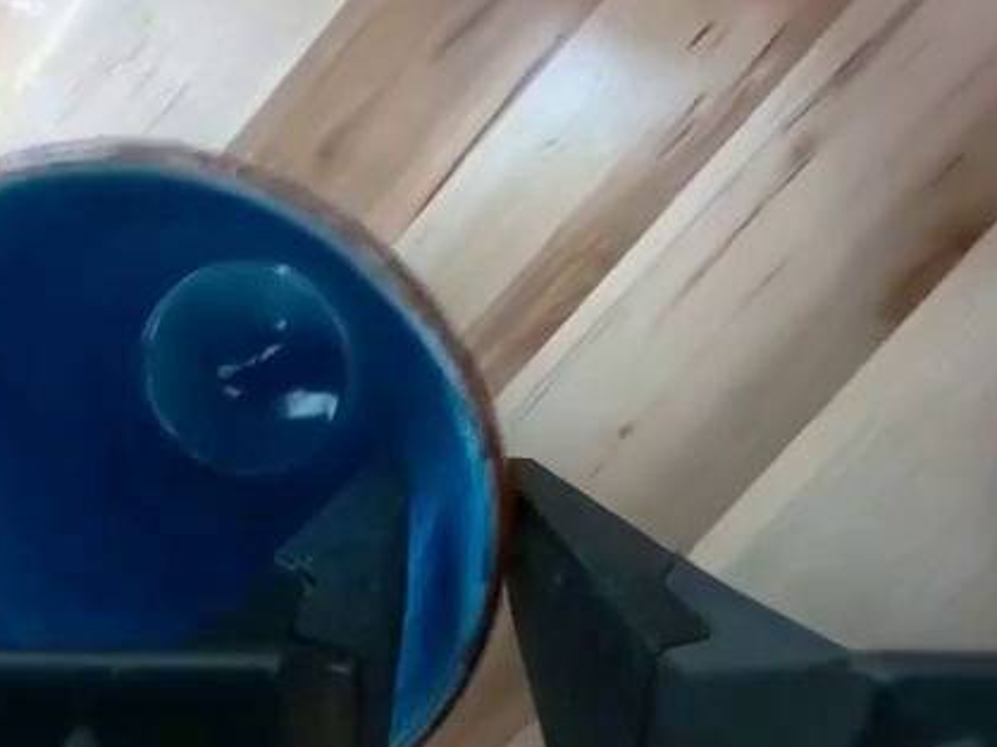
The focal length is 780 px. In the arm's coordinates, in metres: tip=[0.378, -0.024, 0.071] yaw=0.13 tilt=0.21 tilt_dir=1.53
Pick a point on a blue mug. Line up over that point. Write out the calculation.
Blue mug: at (189, 409)
Where the gripper would land: (424, 391)
Offset right in the picture ~ -0.054 m
Offset up in the picture ~ -0.001 m
Picture right, in the arm's axes = (cos(yaw), sin(yaw)) = (cos(0.13), sin(0.13)) = (0.992, 0.130)
Picture up, in the arm's axes = (-sin(yaw), cos(yaw)) = (-0.130, 0.992)
Move = offset right * picture right + offset up * picture up = -0.054 * (0.992, 0.130) + (-0.001) * (-0.130, 0.992) = (-0.053, -0.008) m
Target = tip + move = (0.378, -0.024) + (-0.053, -0.008) = (0.325, -0.032) m
Distance to move = sqrt((-0.053)**2 + (-0.008)**2) = 0.054 m
Lined up to begin with (within 0.02 m)? 0.054 >= 0.02, so no
